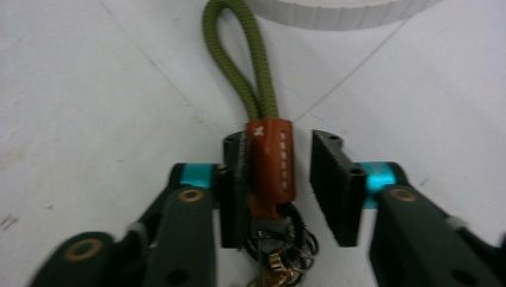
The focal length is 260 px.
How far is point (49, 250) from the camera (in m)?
0.116
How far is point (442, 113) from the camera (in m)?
0.111
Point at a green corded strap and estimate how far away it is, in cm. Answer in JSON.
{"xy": [260, 107], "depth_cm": 11.3}
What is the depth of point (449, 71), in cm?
11.4
